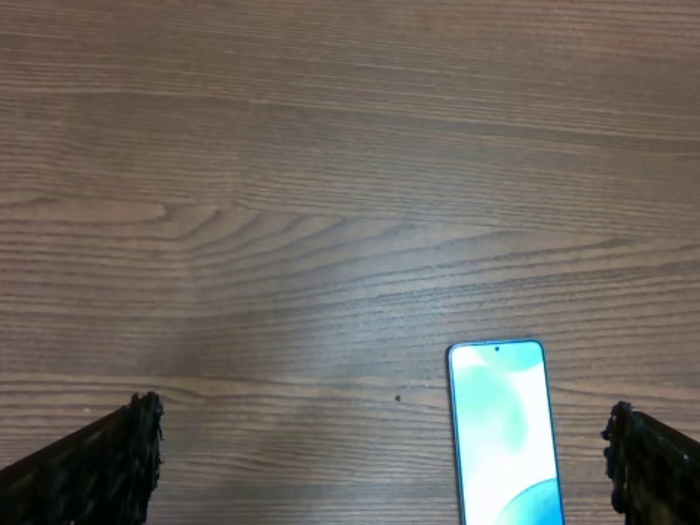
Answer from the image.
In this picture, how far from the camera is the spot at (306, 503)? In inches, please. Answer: Approx. 12.8in
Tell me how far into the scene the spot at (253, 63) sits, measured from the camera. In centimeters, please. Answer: Approx. 38.9cm
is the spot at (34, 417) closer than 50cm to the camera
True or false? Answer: True
